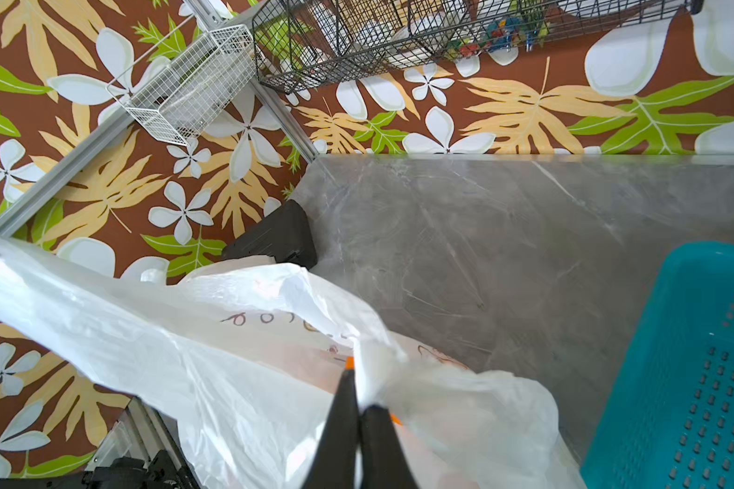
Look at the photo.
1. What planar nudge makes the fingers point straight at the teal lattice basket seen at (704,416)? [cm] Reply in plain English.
Aiming the tool tip at the teal lattice basket seen at (704,416) without moving forward requires 33.1 centimeters right and 21.1 centimeters down.
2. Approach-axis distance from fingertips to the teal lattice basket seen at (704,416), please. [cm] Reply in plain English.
Projected onto the approach axis, the distance from the fingertips to the teal lattice basket seen at (704,416) comes to 12.5 centimeters.
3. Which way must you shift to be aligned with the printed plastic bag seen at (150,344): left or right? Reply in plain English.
Measured against the claw, the printed plastic bag seen at (150,344) lies left.
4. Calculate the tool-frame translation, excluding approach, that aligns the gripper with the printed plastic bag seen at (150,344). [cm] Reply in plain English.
Aligning the claw with the printed plastic bag seen at (150,344) in the end effector's frame takes 11.6 centimeters left and 5.4 centimeters down.
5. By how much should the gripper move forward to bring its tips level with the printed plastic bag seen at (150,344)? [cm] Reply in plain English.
Ignoring sideways offset, the printed plastic bag seen at (150,344) is ahead of the fingertips along the gripper's pointing direction by 6.2 centimeters.
